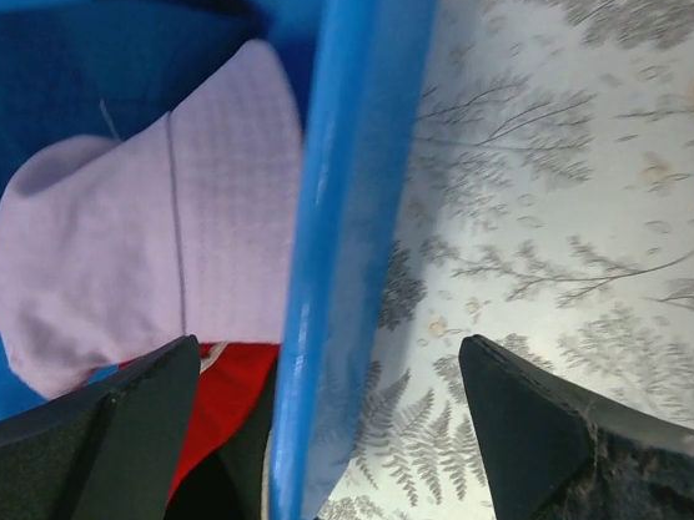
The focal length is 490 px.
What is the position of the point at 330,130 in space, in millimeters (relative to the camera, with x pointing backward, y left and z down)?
(-157, 5, -41)

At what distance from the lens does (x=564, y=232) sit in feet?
0.808

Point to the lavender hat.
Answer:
(141, 246)

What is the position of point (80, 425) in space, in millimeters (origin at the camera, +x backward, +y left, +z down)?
(-76, 43, 27)

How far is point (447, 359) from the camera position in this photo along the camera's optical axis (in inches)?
11.61

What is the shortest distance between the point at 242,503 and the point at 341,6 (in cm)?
19.7

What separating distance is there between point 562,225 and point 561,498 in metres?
0.189

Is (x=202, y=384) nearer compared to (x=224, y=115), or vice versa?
(x=224, y=115)

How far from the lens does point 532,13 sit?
9.19 inches

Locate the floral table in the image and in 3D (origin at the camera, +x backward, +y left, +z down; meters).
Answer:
(553, 196), at (-0.245, -0.102, -0.031)

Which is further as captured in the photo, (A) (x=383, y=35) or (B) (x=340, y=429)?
(B) (x=340, y=429)

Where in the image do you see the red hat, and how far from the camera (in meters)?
(221, 397), 0.236 meters

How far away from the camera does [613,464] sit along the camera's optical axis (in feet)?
0.217

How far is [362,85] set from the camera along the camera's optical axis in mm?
156

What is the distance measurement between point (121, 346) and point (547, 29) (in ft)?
0.805

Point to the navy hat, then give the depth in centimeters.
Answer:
(79, 85), 26.1 centimeters

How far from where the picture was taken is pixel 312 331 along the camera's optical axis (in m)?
0.181

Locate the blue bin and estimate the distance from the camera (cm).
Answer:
[352,221], 18.7 cm

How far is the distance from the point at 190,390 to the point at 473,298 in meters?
0.186

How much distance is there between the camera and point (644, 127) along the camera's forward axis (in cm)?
22.0

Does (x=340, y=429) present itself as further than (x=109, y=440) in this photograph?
Yes

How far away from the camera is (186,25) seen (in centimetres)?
25.7
